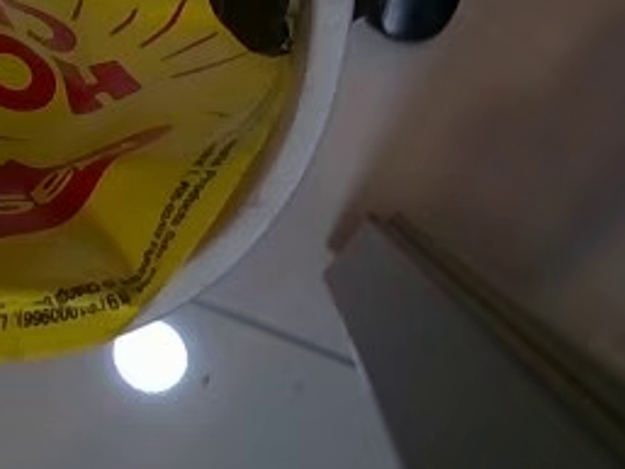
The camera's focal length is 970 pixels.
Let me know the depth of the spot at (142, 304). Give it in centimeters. 9.4 centimeters
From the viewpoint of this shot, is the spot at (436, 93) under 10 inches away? no
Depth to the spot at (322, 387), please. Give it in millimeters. 694 millimeters
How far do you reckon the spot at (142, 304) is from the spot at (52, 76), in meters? 0.061 meters
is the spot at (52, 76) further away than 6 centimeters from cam yes
